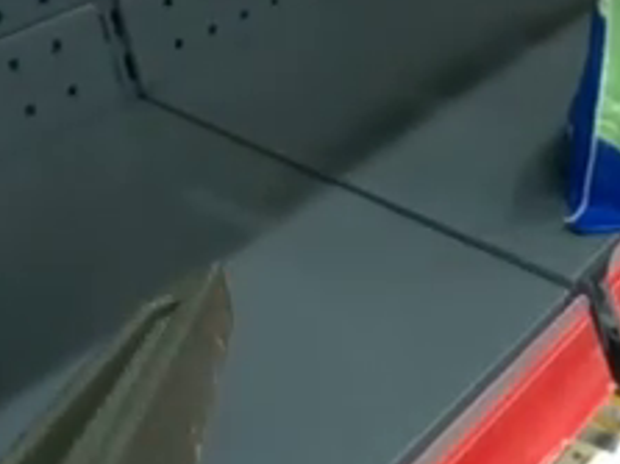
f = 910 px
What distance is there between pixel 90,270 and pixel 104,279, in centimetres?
1.0 cm

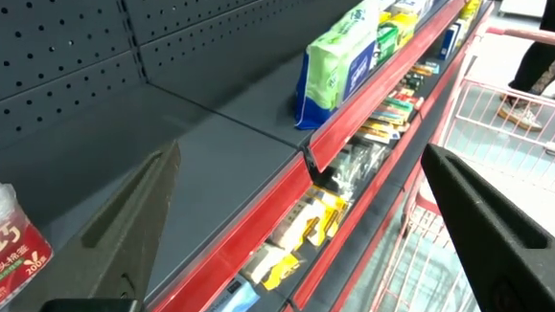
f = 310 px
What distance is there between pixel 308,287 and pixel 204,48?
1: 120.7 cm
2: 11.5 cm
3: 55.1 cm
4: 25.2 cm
3: 55.1 cm

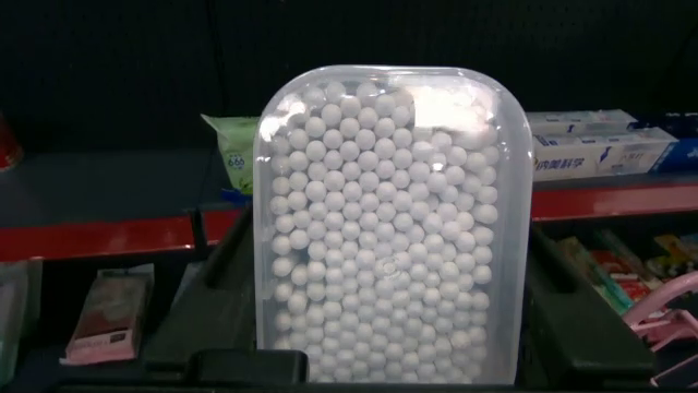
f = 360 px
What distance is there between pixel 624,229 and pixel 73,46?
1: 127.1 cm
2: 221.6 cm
1: 127.1 cm

